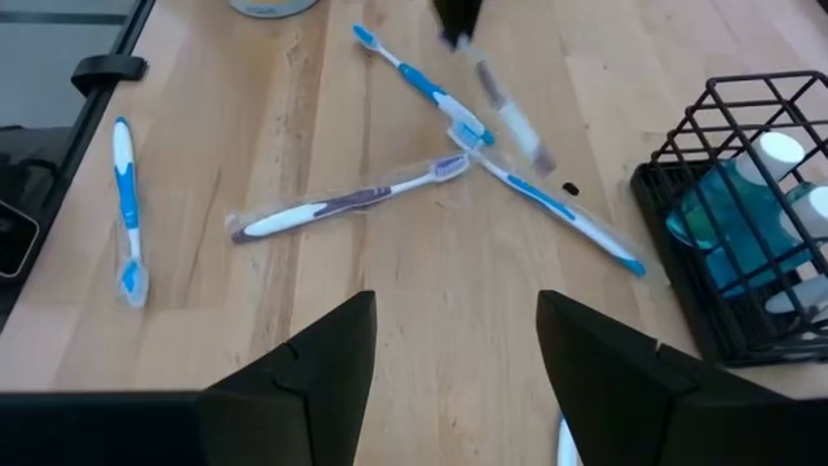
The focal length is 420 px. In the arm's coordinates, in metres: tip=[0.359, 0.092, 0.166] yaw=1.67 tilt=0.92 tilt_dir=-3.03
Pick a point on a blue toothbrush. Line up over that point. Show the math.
Blue toothbrush: at (432, 91)
Going straight down, the gripper lands at: (439, 415)
Gap right in the picture: about 0.001 m
Gap up in the picture: about 0.262 m
Picture right, in the arm's axes = (cos(yaw), sin(yaw)) = (cos(1.67), sin(1.67)) = (-0.099, 0.995)
Picture up, in the arm's axes = (-sin(yaw), cos(yaw)) = (-0.995, -0.099)
Move = gap right * picture right + gap up * picture up = 0.001 * (-0.099, 0.995) + 0.262 * (-0.995, -0.099) = (-0.261, -0.025) m
Target = tip + move = (0.359, 0.092) + (-0.261, -0.025) = (0.098, 0.067) m
Length of the move = sqrt((-0.261)^2 + (-0.025)^2) = 0.262 m
Lined up already (within 0.02 m)? 0.262 >= 0.02, so no
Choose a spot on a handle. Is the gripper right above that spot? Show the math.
Handle: at (308, 212)
Going straight down, the gripper lands at: (439, 415)
Gap right in the picture: about -0.094 m
Gap up in the picture: about 0.138 m
Picture right, in the arm's axes = (cos(yaw), sin(yaw)) = (cos(1.67), sin(1.67)) = (-0.099, 0.995)
Picture up, in the arm's axes = (-sin(yaw), cos(yaw)) = (-0.995, -0.099)
Move = gap right * picture right + gap up * picture up = -0.094 * (-0.099, 0.995) + 0.138 * (-0.995, -0.099) = (-0.128, -0.107) m
Target = tip + move = (0.359, 0.092) + (-0.128, -0.107) = (0.231, -0.015) m
Length of the move = sqrt((-0.128)^2 + (-0.107)^2) = 0.167 m
Lined up (within 0.02 m)? 0.167 >= 0.02, so no
